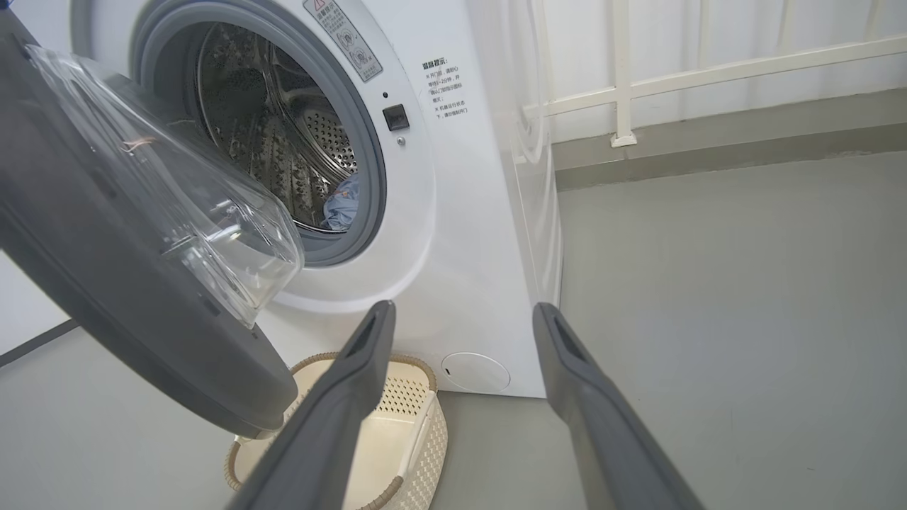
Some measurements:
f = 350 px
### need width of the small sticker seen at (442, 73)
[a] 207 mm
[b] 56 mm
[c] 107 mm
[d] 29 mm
[d]

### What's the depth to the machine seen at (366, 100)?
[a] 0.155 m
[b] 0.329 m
[b]

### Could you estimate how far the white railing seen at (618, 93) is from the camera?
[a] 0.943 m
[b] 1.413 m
[a]

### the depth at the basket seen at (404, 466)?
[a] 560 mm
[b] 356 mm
[b]

